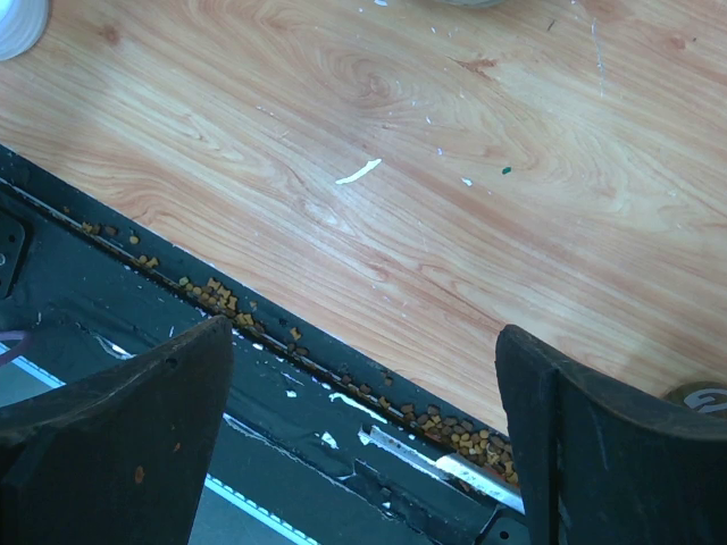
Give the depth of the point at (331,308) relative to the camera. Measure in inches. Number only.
13.6
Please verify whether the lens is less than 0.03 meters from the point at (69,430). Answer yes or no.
no
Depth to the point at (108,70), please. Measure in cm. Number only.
35.8
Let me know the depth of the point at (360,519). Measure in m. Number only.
0.361
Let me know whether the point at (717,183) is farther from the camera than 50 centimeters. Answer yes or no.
no
